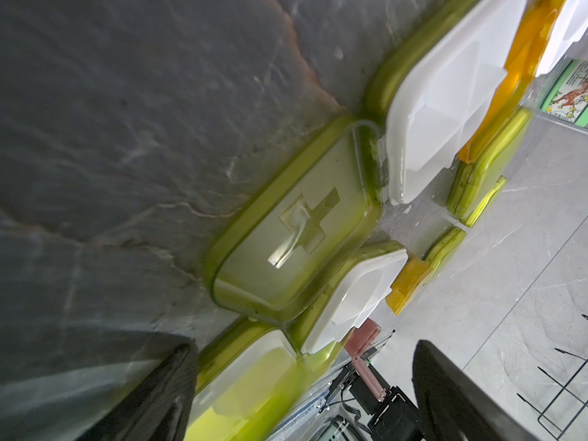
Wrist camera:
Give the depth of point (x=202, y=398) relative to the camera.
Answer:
~4.0 inches
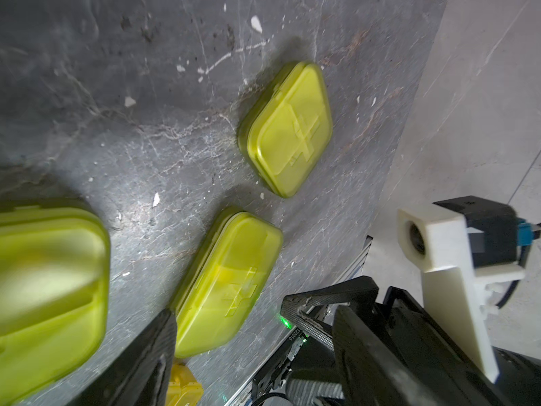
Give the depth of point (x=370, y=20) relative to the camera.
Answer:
~7.9 inches
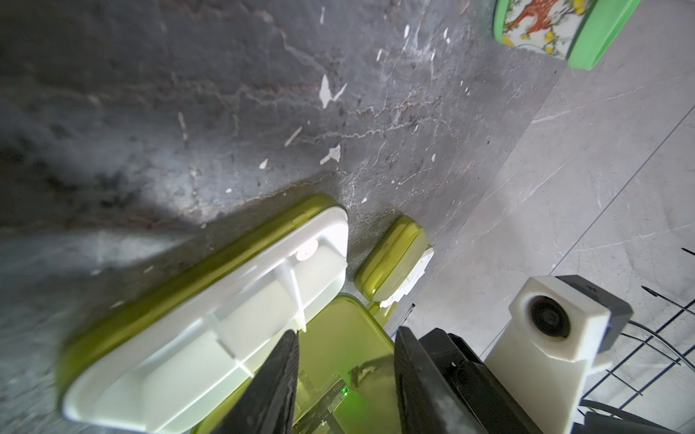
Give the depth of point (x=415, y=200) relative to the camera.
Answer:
~8.0 inches
